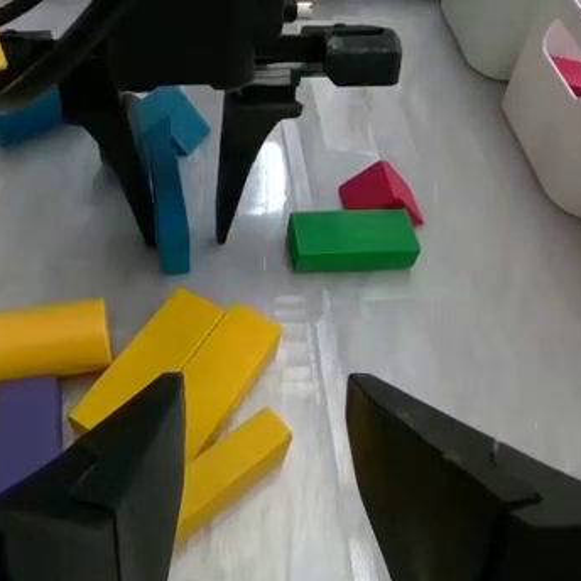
Which is safer from a crop that removes the bottom part of the photo, the green block at (x=352, y=238) or the yellow cylinder at (x=29, y=340)?
Answer: the green block
After rotating the image 360 degrees, is the purple bar at (x=24, y=424) on the left or right of the red wedge at (x=380, y=183)?
Answer: left
If the red wedge at (x=380, y=183) were slid straight up to the top edge of the photo, would it still be in the left half?
Answer: no
Does the left side of the frame lie nearer to the purple bar at (x=24, y=424) than the right side does?
Answer: yes
